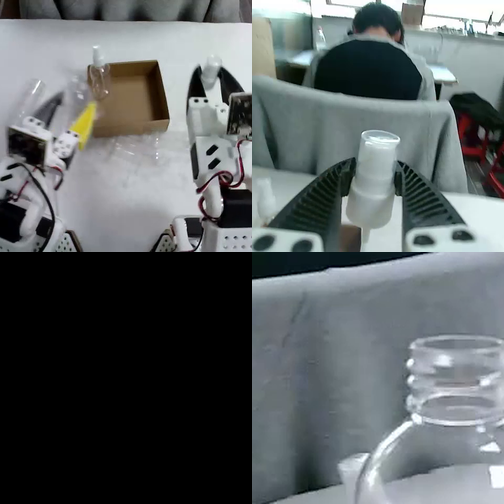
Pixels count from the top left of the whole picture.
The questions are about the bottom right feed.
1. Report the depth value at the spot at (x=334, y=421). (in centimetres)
approximately 52.9 cm
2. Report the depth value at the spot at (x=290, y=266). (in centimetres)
approximately 76.7 cm
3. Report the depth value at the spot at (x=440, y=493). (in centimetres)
approximately 10.2 cm
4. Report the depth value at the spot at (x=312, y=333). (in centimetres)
approximately 49.5 cm
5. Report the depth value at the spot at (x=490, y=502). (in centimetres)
approximately 10.1 cm
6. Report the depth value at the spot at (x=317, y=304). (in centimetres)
approximately 48.7 cm
